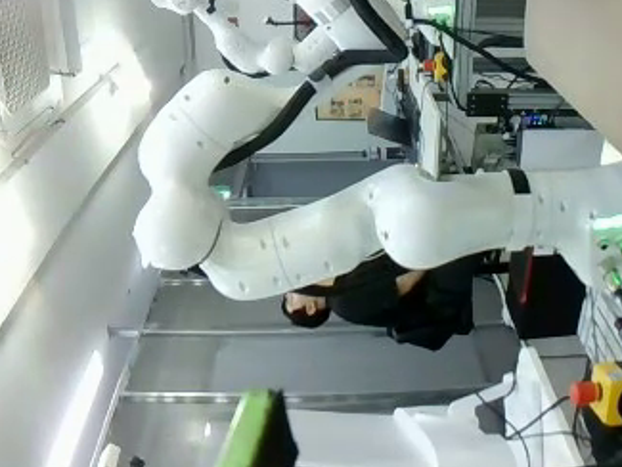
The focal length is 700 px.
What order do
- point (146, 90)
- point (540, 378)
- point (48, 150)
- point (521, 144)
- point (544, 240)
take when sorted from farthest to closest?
point (146, 90), point (48, 150), point (521, 144), point (540, 378), point (544, 240)

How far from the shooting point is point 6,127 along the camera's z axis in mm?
2603

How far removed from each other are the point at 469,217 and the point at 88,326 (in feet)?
9.824

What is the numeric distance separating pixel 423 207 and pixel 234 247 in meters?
0.253

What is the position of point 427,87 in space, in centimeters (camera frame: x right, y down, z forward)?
(40.2, -50.7, 235.6)

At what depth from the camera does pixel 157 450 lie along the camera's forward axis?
320.5 centimetres

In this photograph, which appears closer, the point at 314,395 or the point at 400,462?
the point at 400,462

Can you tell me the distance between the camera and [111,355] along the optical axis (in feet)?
11.971

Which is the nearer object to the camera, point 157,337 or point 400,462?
point 400,462

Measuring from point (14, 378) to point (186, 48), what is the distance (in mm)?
3325

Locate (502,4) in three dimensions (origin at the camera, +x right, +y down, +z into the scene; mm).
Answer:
(631, -759, 2168)

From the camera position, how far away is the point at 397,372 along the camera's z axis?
146.74 inches

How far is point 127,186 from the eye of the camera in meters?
4.072

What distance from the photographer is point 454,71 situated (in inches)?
81.12

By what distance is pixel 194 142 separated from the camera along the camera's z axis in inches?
34.54

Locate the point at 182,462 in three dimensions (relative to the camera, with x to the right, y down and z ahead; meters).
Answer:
(-0.619, 1.085, 3.158)

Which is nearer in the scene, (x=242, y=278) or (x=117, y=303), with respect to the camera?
(x=242, y=278)

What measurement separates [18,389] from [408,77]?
2.027m

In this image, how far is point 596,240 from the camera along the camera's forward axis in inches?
34.42

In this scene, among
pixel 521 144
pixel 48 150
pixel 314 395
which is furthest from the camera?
pixel 314 395

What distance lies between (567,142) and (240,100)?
5.575 feet

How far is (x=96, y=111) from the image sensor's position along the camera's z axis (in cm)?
357.7

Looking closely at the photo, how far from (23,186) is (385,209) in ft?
7.635
